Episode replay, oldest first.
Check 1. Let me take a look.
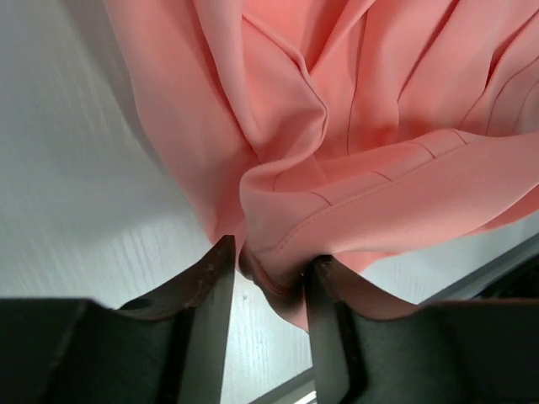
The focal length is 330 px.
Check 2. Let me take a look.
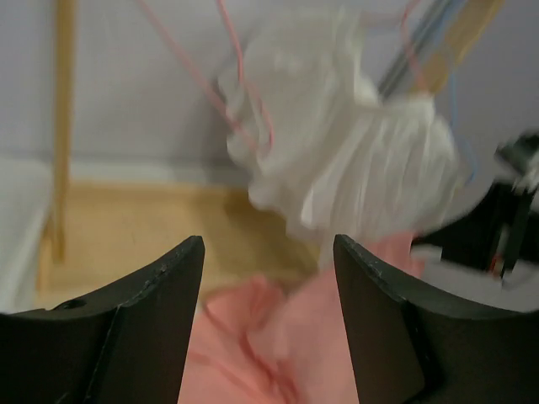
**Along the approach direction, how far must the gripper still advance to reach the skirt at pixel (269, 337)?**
65 mm

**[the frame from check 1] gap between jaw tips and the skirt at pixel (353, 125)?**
86 mm

